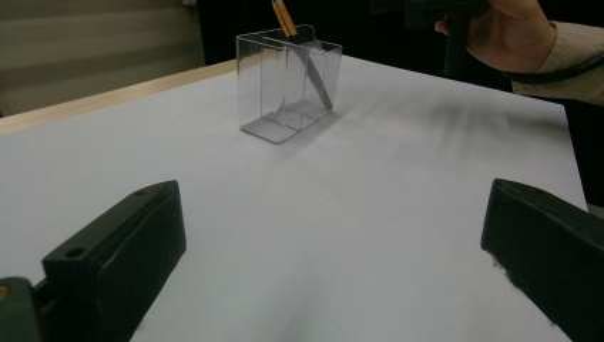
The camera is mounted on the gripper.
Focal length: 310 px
> What's the range from the camera to the surface at [242, 166]? Answer in a sentence.
From the lens, the surface at [242, 166] is about 11.7 inches away.
> At what distance from the camera does the surface at [314, 321] appear? Answer in a sentence.
The depth of the surface at [314, 321] is 6.8 inches.
> Need depth of the surface at [395, 272] from the camera. Answer in a sentence.
The surface at [395, 272] appears at a camera distance of 8.1 inches.
> Depth reading at the surface at [453, 187]? Answer in a sentence.
Measured from the camera, the surface at [453, 187] is 11.7 inches away.
> I need the actual distance from the surface at [402, 304] to the surface at [234, 277], not the on-screen one. Answer in a sentence.
The surface at [402, 304] and the surface at [234, 277] are 4.1 inches apart.
> Need depth of the surface at [264, 49] from the camera. Answer in a sentence.
Looking through the camera, the surface at [264, 49] is about 11.5 inches away.
> Quick one: depth of the surface at [402, 304]? Answer in a sentence.
Along the camera's viewing axis, the surface at [402, 304] is 7.4 inches out.
> For this image, determine the depth of the surface at [234, 277]. Answer in a sentence.
The distance from the camera to the surface at [234, 277] is 7.6 inches.
